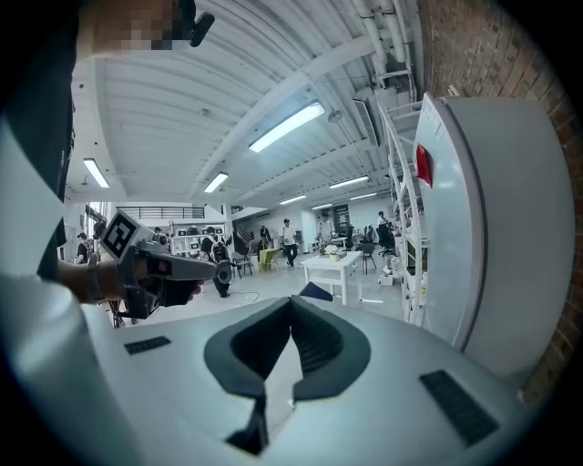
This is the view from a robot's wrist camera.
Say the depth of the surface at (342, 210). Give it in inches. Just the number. 191.4
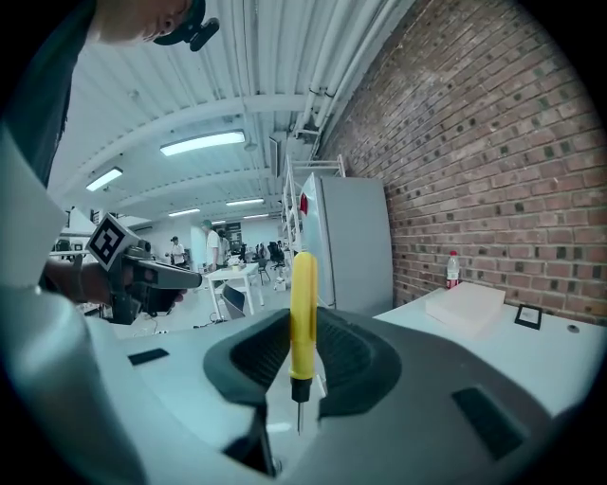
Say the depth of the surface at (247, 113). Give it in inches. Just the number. 52.6
